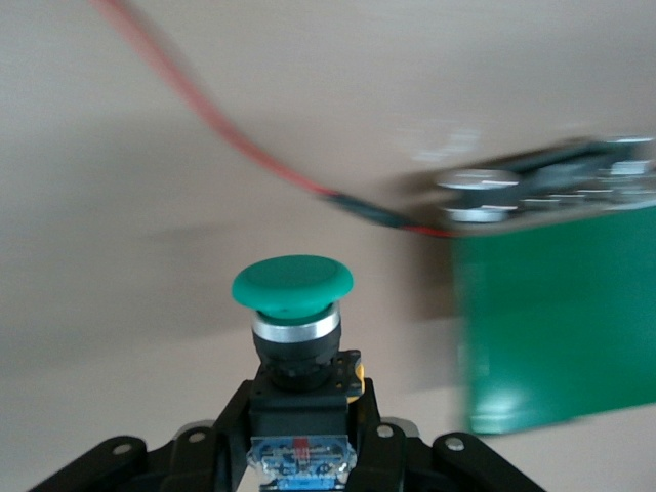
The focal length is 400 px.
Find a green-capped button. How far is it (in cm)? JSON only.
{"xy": [285, 287], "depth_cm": 11.9}
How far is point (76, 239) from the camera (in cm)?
25.4
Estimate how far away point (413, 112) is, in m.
0.241
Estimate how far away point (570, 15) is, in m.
0.228
